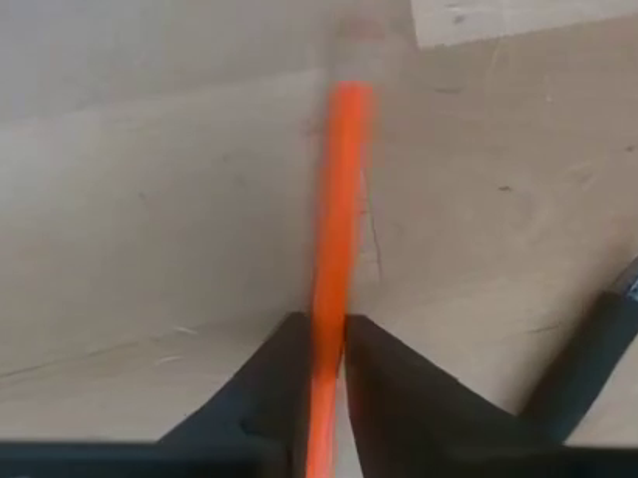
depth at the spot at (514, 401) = 13.1 cm
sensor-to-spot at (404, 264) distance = 11.6 cm
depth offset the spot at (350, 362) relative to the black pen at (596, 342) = -3.7 cm
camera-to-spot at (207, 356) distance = 10.8 cm
